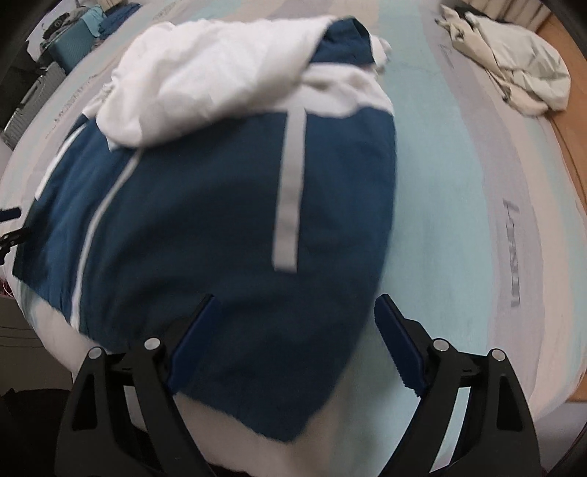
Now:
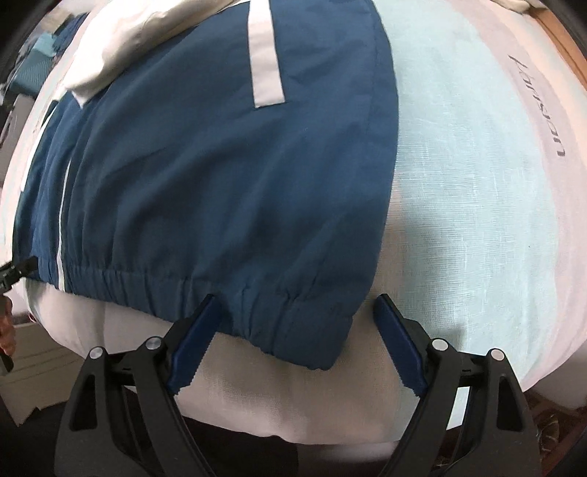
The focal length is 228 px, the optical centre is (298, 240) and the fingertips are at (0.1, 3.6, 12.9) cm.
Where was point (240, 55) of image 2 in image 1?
[267, 204]
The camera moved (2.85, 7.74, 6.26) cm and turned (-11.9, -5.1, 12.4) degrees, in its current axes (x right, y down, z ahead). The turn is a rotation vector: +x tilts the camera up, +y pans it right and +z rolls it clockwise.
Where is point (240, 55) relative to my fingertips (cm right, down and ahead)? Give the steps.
Match in image 1: (267, 204)
Lens distortion: too large to triangulate
Depth ≈ 13.6 cm
Right of the camera ≈ -4.8 cm
Down from the camera ≈ -15.2 cm
From the fingertips = (right, down, depth) − fingertips = (-4.8, -15.2, 13.6) − (0.1, 3.6, 12.9) = (-4.9, -18.8, 0.7) cm
Would the fingertips close on that exact spot? no
